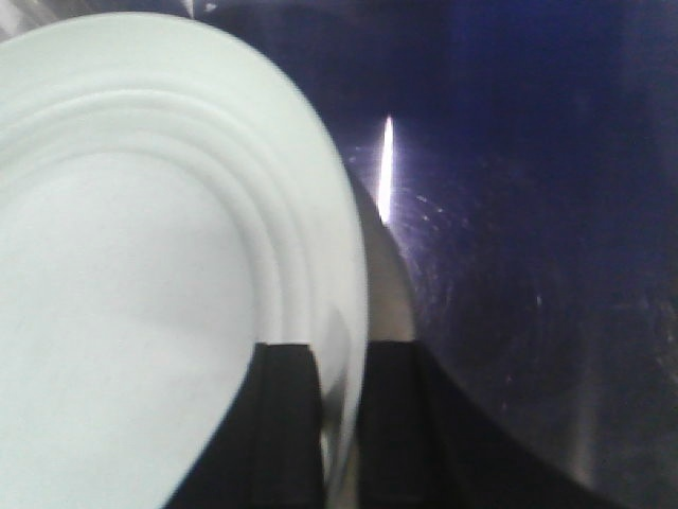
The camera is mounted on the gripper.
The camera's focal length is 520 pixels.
The real-world distance between the point at x=394, y=73 and the point at x=43, y=449 is approximately 16.0 cm.
The real-world distance between the point at x=120, y=372 and the point at x=436, y=400 is approximately 10.6 cm.
The real-world distance between the point at x=292, y=291 and the point at x=41, y=54 is approximately 12.2 cm.
From the lens, the point at x=41, y=54 is about 17.9 cm away.
Of the point at x=281, y=118 and the point at x=436, y=400, nearest the camera position is the point at x=436, y=400.
Of the point at x=43, y=449 and the point at x=394, y=73, the one with the larger depth is the point at x=394, y=73.
The distance from the camera to the point at x=120, y=372 is 15.5 cm.
